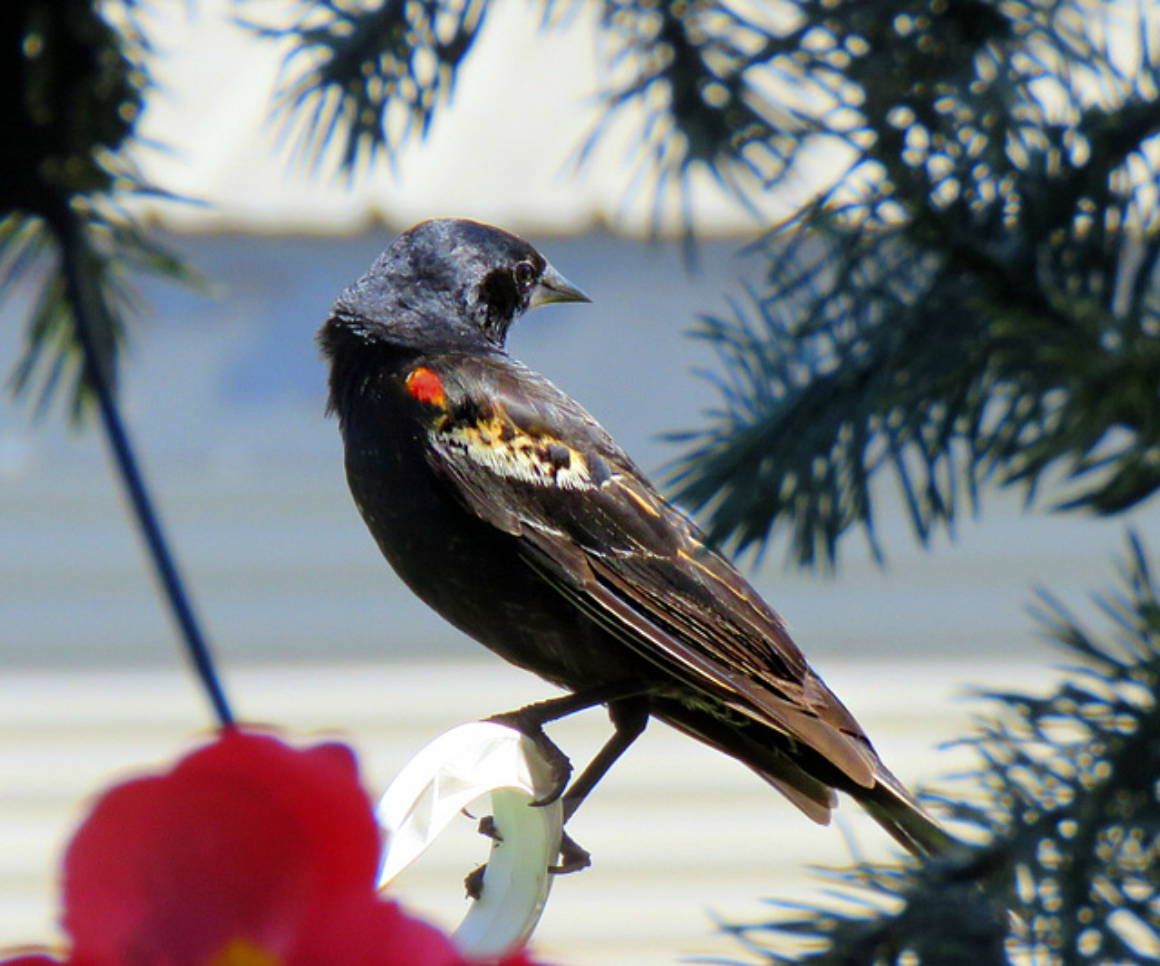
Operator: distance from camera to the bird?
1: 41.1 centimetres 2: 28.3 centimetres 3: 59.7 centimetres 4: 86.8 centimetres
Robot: 3
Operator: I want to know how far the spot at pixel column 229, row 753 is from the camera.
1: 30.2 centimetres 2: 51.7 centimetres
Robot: 1
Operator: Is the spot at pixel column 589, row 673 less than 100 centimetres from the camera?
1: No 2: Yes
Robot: 2
